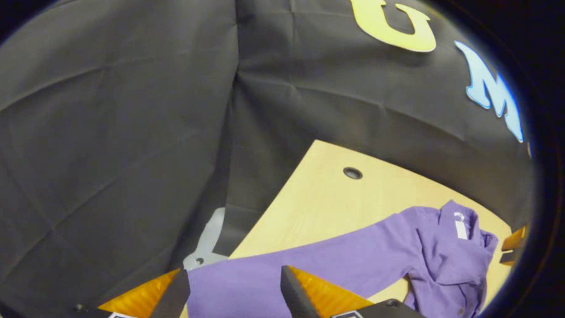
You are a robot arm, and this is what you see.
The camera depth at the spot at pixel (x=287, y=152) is 93 cm.
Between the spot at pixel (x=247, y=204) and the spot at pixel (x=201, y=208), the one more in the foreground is the spot at pixel (x=201, y=208).
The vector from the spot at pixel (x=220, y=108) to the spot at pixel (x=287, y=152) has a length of 39 cm.
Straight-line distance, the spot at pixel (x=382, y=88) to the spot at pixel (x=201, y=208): 101 cm.
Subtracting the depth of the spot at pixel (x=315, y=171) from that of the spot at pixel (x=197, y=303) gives -38 cm.
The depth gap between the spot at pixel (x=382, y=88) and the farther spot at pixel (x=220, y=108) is 25 cm.
